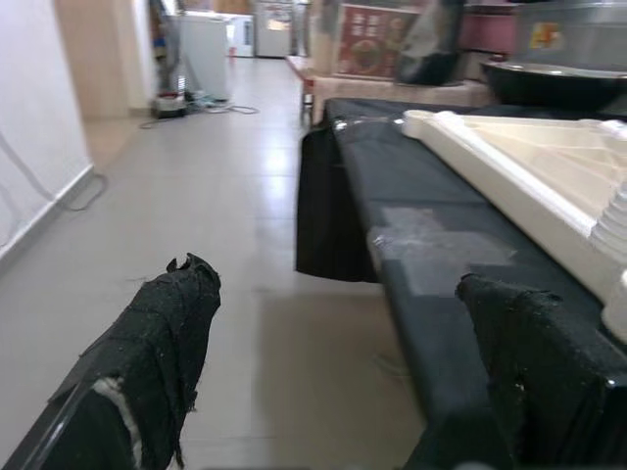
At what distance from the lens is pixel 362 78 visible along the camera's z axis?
44.55 inches

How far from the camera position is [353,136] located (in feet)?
2.019

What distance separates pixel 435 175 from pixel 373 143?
129mm

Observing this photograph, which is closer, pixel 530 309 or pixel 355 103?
pixel 530 309

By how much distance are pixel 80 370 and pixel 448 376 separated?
0.659 feet

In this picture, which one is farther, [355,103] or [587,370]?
[355,103]

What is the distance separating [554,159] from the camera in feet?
1.717

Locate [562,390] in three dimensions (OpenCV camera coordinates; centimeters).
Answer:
(4.0, 2.6, 6.6)

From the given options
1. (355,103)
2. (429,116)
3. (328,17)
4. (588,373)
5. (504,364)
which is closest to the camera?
(588,373)

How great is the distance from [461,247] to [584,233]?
0.316 feet

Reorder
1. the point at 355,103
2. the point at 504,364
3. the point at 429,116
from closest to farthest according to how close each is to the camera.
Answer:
1. the point at 504,364
2. the point at 429,116
3. the point at 355,103

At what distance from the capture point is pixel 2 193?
4.185 ft

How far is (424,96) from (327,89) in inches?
11.18

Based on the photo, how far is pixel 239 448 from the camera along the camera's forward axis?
32.93 inches

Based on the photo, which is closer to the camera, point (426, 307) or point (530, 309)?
point (530, 309)

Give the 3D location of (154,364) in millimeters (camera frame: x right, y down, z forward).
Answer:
(-28, 22, 68)

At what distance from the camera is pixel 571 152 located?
0.542m

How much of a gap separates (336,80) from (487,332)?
1.107 m

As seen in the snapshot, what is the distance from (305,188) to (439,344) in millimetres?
846

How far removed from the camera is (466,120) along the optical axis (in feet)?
2.042

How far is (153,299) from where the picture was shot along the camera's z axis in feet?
0.260

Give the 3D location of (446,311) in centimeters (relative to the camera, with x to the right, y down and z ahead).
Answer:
(8.5, 5.1, 26.6)

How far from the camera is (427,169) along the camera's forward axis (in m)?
0.510
